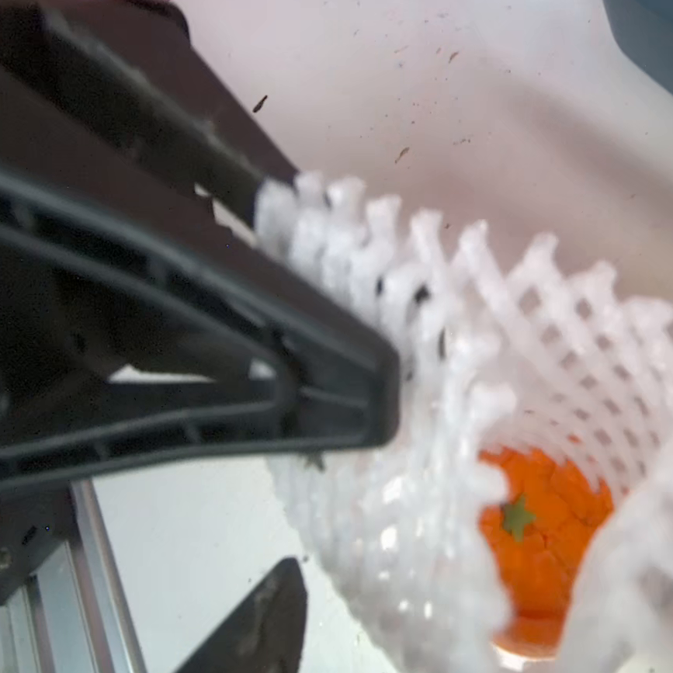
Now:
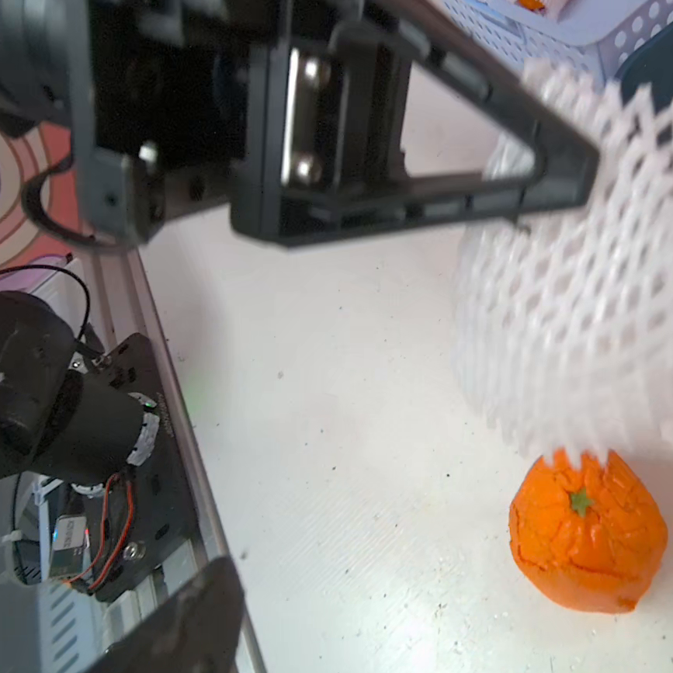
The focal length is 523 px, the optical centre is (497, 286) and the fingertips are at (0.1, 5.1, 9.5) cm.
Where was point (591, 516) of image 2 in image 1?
[534, 539]
